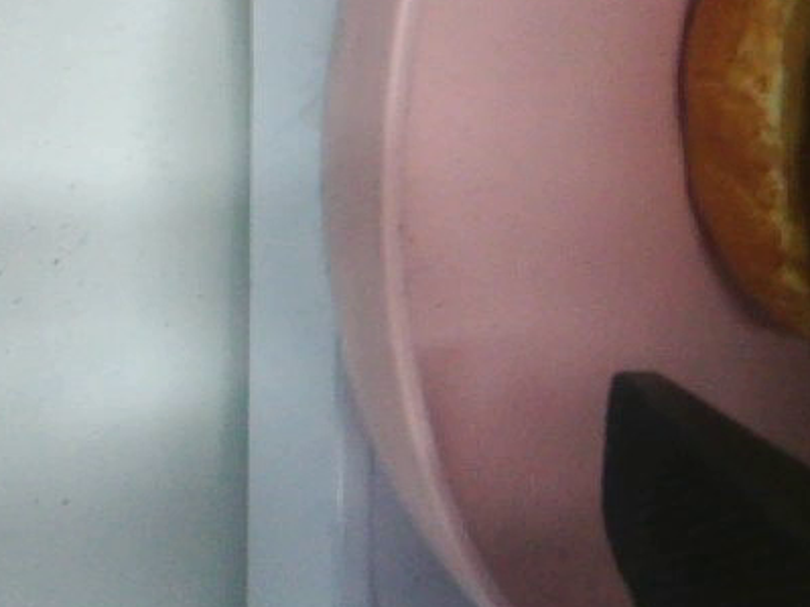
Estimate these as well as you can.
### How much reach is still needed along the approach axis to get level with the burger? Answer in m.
That'd be 0.068 meters.

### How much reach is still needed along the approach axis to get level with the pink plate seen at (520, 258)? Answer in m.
That'd be 0.065 meters.

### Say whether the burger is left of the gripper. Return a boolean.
False

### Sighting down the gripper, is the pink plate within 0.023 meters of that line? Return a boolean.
False

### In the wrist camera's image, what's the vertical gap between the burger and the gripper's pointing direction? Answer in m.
Shift 0.032 meters up to line up.

